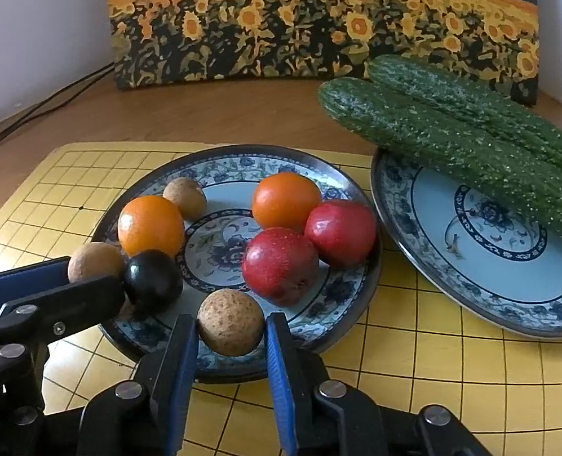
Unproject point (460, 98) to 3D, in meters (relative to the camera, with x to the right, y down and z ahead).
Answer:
(0.117, -0.082, 0.190)

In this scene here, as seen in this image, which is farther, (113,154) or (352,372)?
(113,154)

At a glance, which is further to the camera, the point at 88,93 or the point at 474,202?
the point at 88,93

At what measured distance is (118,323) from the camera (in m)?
0.14

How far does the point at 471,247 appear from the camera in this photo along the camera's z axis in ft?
0.55

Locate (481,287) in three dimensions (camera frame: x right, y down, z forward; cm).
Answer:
(9.9, 2.8, 14.8)

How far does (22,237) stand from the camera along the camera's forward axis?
0.19m

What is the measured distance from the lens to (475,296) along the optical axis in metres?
0.14

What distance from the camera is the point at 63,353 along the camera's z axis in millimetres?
137

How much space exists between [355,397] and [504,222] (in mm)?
160

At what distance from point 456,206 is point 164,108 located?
0.27 meters

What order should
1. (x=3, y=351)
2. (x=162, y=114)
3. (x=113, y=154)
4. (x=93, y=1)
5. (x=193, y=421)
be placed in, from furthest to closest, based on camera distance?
(x=93, y=1), (x=162, y=114), (x=113, y=154), (x=193, y=421), (x=3, y=351)

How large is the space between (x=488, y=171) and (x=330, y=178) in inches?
3.51

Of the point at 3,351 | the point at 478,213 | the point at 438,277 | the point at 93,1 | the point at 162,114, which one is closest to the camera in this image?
the point at 3,351

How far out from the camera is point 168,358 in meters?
0.09

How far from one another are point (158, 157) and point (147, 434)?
0.21 metres

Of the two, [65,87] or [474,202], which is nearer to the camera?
[474,202]

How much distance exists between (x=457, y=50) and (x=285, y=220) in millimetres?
291

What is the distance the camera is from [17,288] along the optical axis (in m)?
0.11

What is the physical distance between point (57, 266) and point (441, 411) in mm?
155

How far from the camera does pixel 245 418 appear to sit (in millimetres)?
121

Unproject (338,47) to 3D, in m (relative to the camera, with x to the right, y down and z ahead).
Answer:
(0.062, -0.180, 0.313)

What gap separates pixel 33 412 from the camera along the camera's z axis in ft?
0.19
